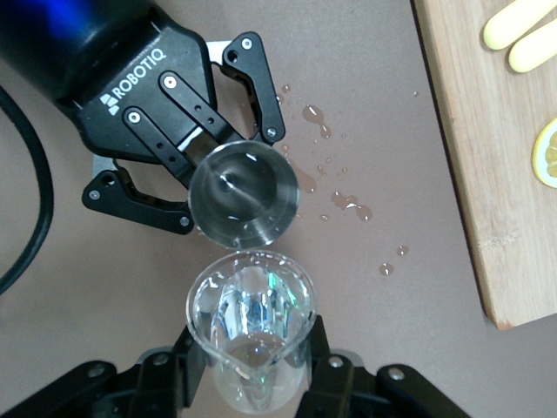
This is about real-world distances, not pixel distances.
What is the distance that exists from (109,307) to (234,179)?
241mm

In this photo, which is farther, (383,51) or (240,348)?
(383,51)

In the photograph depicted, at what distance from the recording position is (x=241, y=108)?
0.257m

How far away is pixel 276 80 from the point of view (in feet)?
0.825

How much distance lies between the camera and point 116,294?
30.2cm

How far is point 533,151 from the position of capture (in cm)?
25.4

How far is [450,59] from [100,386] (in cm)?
27.1

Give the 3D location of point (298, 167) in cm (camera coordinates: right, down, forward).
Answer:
(1.5, -3.4, 27.2)

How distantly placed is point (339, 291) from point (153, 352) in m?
0.215

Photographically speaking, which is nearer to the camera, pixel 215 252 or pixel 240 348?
pixel 240 348

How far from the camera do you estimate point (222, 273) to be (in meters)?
0.155

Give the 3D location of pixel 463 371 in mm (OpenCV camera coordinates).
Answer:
(187, 164, 341)

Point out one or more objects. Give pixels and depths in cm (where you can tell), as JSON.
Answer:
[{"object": "clear glass beaker", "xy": [251, 318]}, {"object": "metal cup", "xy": [244, 202], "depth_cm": 14.0}]

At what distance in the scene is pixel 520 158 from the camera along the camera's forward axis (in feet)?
0.843

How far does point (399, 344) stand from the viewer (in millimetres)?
328

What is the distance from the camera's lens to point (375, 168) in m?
0.274

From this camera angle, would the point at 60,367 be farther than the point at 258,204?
Yes

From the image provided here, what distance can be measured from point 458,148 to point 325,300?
17.0 centimetres
